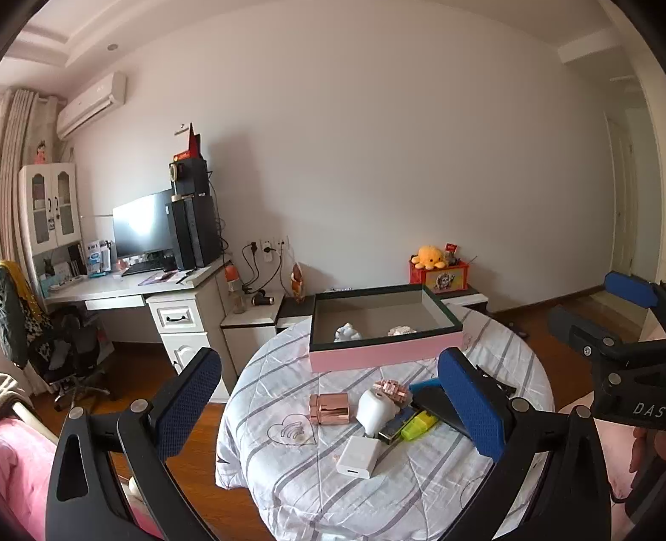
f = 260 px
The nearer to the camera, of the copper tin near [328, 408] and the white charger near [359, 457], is the white charger.
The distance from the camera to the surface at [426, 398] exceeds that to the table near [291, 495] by 10.5 centimeters.
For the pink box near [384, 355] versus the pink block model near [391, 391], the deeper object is the pink box.
